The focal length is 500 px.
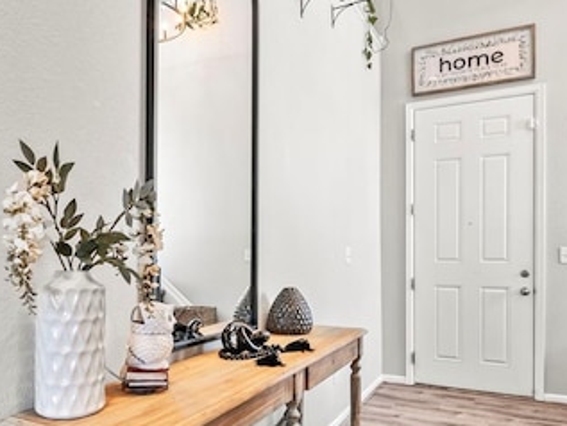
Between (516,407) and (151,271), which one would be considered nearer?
(151,271)

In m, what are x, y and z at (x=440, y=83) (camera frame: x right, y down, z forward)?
(1.24, -1.03, 4.32)

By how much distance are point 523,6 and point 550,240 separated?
5.88ft

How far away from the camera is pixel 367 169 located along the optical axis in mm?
4116

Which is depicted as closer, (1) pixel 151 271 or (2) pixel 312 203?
(1) pixel 151 271

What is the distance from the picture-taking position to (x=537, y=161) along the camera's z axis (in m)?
4.00

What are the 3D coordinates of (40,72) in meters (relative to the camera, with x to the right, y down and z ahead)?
(-0.58, -0.33, 1.17)

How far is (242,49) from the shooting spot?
212 cm

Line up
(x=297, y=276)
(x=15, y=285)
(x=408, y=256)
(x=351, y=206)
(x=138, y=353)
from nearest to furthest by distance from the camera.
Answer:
(x=15, y=285)
(x=138, y=353)
(x=297, y=276)
(x=351, y=206)
(x=408, y=256)

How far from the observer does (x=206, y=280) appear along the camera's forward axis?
5.80 feet

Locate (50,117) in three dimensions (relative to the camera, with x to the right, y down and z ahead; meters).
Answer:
(-0.57, -0.23, 1.19)

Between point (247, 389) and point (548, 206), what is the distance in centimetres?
339

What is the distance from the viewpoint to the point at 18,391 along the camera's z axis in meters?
1.06

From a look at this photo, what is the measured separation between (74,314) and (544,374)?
3867mm

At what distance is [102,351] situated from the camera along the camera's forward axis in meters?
1.05

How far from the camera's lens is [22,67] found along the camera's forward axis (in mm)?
1121

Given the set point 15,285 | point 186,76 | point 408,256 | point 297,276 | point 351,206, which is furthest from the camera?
point 408,256

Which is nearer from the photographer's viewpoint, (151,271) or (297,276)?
(151,271)

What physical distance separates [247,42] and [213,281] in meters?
1.04

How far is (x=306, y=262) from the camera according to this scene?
9.15ft

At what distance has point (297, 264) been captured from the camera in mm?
2662

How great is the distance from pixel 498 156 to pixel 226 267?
9.66 feet

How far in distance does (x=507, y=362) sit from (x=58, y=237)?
3.74m
